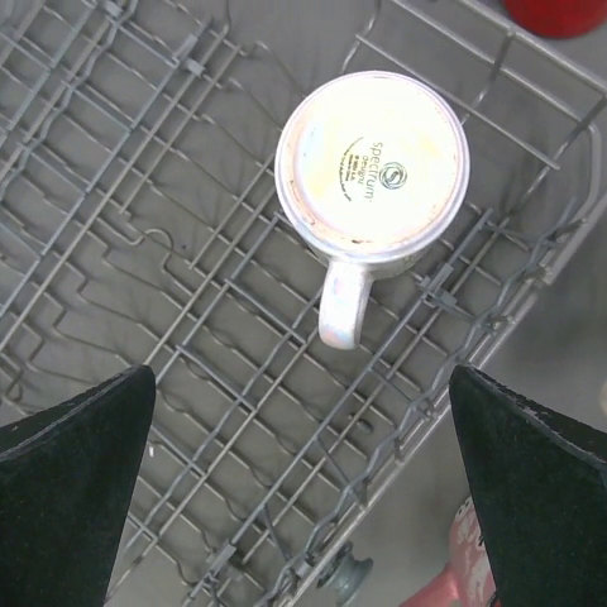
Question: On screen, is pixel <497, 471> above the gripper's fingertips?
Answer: no

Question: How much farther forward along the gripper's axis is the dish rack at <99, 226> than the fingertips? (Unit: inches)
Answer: 8.1

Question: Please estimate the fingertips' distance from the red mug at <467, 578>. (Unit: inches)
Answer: 6.6

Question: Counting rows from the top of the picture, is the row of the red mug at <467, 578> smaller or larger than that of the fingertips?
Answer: larger

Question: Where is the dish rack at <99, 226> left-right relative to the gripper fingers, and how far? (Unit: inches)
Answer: 6.2 left

